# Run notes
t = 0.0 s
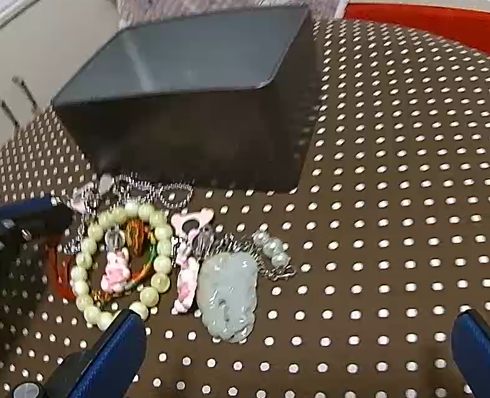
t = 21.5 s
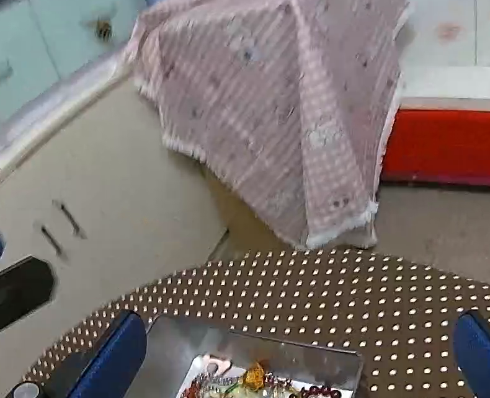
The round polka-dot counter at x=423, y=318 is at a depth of 24.9 cm.
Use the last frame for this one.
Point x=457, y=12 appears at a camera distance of 111.7 cm.
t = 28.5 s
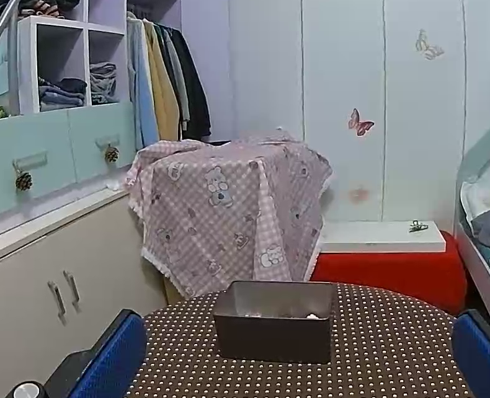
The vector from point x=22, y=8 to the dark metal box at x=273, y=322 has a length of 113.4 cm.
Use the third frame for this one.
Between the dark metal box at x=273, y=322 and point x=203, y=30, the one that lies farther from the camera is point x=203, y=30.
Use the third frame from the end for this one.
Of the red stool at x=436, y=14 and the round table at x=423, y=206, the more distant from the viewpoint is the red stool.
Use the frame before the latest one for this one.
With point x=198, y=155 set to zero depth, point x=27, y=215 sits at -38.3 cm.
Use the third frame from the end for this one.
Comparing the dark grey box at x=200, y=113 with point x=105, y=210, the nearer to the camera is the dark grey box at x=200, y=113.
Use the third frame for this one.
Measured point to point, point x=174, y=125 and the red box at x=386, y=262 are 104.6 cm apart.
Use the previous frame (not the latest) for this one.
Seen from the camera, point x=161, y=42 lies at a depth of 92.3 cm.
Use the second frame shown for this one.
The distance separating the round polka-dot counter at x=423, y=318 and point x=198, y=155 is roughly 92.1 cm.
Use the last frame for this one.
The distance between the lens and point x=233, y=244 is 124.4 cm.
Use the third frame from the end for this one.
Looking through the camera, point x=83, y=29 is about 87.1 cm away.
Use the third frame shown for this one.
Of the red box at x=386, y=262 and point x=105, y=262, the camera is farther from the red box at x=386, y=262.
